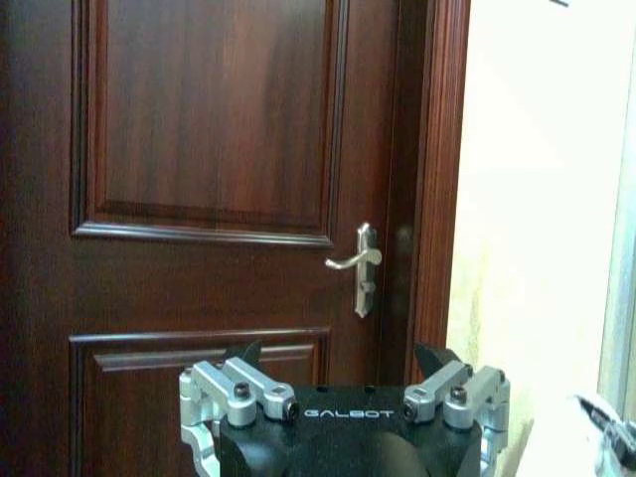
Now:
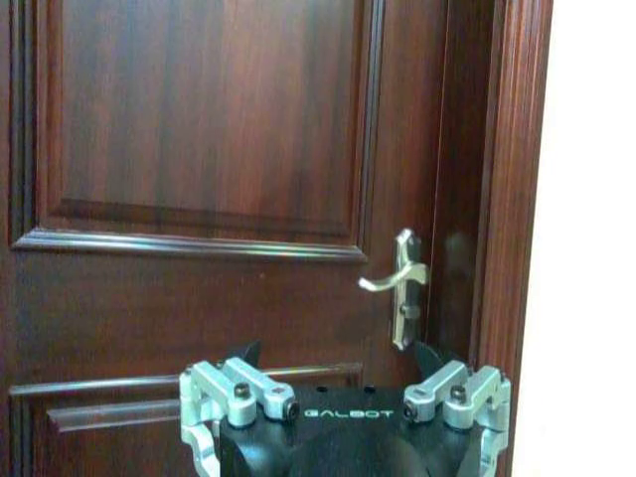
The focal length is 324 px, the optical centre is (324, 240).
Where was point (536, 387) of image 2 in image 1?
[464, 343]
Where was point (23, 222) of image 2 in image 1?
[79, 215]
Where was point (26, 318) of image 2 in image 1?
[81, 287]
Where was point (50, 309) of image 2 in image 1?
[97, 281]
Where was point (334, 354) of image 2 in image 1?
[309, 318]
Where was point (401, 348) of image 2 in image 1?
[362, 316]
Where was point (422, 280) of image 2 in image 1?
[377, 262]
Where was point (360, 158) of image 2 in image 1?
[328, 168]
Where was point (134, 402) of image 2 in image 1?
[157, 352]
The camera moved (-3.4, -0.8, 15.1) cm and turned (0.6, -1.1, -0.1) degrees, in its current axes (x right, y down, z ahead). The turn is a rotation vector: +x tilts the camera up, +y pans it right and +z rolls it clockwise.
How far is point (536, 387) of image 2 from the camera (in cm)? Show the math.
Match in image 1: (464, 343)
Lens distortion: small, but non-square pixels can throw off triangulation
Depth by eye ≈ 51.9 cm
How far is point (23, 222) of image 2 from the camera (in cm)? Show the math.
Match in image 1: (79, 215)
Lens distortion: small
With the camera's turn undone = (79, 215) rotated by (-0.6, 1.1, 0.1) degrees = (89, 218)
Disparity in x = 89 - 23 = 66 px
Pixels from centre = 89 - 324 = -235 px
Depth = (focal length * move right - pixels from centre * move ahead) / disparity = (324 * (-3.4) - (-235) * 15.1) / 66 = (-1101.6 - (-3548.5)) / 66 = 2446.9 / 66 = 37.1 cm
